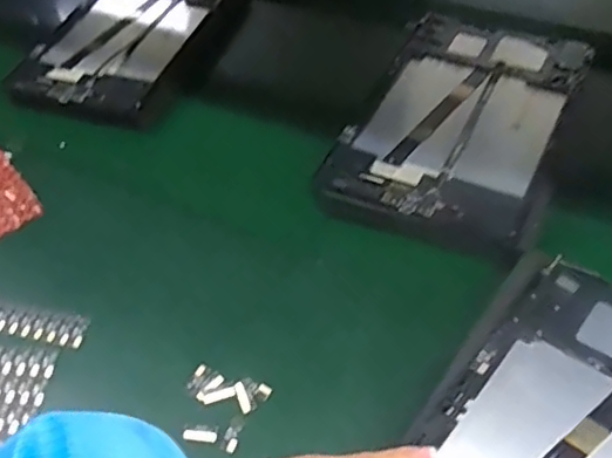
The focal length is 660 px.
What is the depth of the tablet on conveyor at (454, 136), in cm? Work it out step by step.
Endpoints: (488, 29), (408, 232)
Actual size ≈ 17.6 cm
Size in pixels = √((488 - 408)² + (232 - 29)²) = 218 px
Depth = focal length · actual size / size in pixels = 660 · 17.6 / 218 = 53.3 cm
